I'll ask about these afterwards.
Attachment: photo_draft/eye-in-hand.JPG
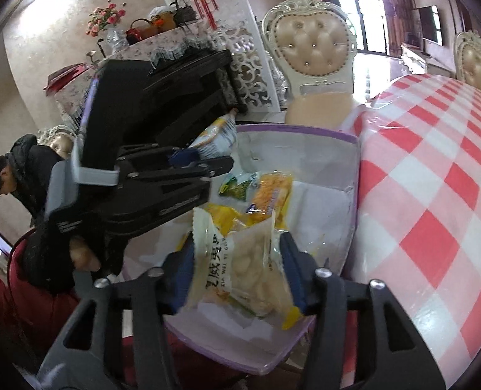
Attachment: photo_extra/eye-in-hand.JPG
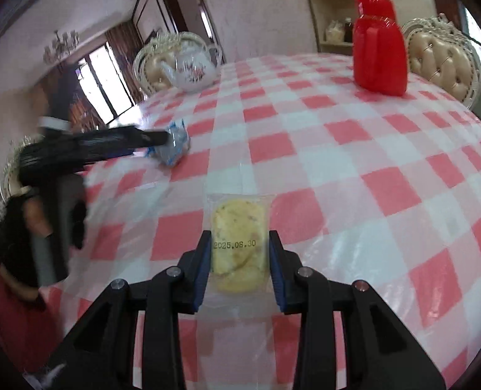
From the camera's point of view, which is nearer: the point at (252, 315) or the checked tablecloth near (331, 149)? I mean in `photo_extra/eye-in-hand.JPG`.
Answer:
The point at (252, 315).
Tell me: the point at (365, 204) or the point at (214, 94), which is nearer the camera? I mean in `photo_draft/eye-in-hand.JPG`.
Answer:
The point at (365, 204).
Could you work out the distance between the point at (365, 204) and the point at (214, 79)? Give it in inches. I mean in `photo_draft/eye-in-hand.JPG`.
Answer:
Around 77.0 inches.
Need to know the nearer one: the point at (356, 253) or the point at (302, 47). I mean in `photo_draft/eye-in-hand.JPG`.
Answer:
The point at (356, 253).
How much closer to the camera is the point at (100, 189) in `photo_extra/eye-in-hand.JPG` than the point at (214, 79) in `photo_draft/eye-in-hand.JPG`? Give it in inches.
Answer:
54.2 inches.
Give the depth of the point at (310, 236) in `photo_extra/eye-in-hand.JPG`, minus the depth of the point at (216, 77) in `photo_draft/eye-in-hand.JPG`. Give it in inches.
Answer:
-59.9 inches.
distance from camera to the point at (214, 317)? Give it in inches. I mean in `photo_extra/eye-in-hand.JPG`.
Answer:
Around 4.7 inches.
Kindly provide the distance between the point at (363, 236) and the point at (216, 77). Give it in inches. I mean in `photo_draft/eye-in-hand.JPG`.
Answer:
Around 78.7 inches.
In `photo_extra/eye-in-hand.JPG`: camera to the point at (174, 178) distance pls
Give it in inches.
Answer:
Around 9.5 inches.
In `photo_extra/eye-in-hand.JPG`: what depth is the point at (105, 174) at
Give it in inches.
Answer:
Around 12.6 inches.
